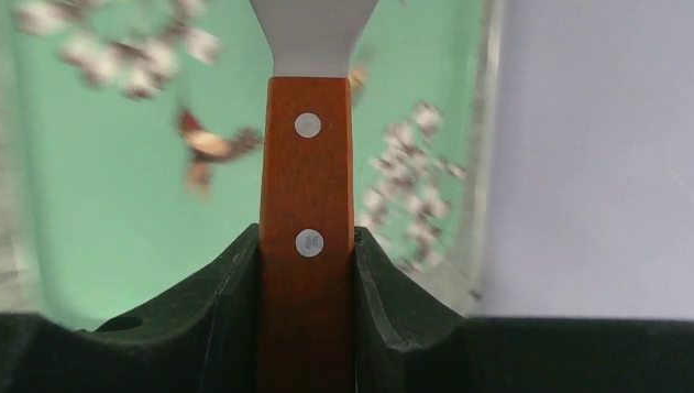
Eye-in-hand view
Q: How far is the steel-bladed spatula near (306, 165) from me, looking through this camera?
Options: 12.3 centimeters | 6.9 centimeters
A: 12.3 centimeters
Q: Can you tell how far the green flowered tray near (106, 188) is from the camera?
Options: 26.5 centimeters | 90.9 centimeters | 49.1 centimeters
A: 26.5 centimeters
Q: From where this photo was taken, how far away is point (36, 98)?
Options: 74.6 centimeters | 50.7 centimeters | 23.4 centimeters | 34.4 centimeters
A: 23.4 centimeters
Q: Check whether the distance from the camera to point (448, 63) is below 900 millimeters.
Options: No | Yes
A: Yes
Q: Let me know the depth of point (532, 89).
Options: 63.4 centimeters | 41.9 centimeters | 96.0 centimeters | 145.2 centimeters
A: 41.9 centimeters
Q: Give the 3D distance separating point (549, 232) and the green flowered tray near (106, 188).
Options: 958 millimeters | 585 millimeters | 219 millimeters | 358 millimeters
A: 358 millimeters
